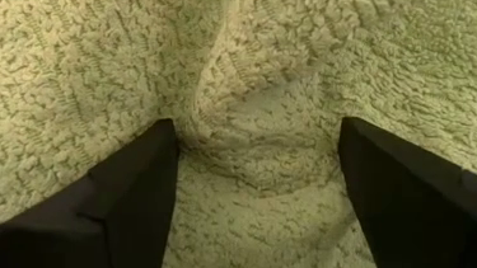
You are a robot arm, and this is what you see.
Input: Q: in the gripper's own frame, how should the end effector translate to align with the light green towel seen at 195,37? Reply in plain English.
Output: That's 1.6 cm to the left and 2.8 cm up.
Input: how far do the fingers have to go forward to get to the light green towel seen at 195,37
Reply in plain English.
Output: 0.6 cm.
